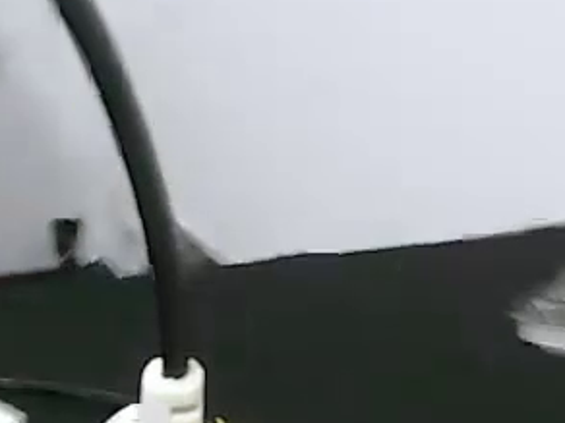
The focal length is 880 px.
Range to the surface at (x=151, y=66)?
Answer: approximately 53 inches
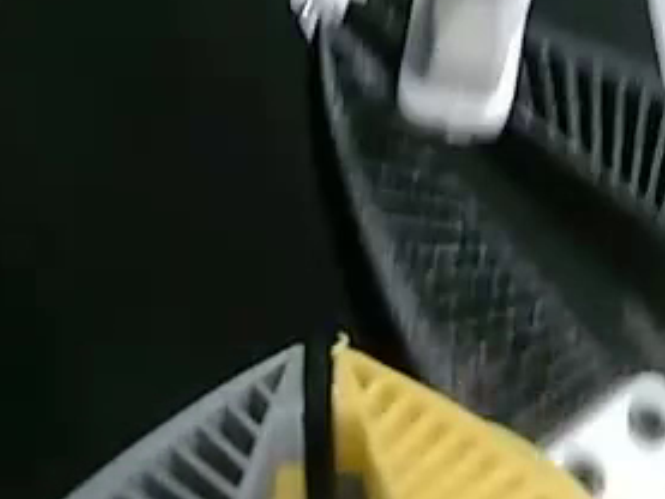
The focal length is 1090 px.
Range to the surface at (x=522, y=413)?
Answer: approximately 5 inches
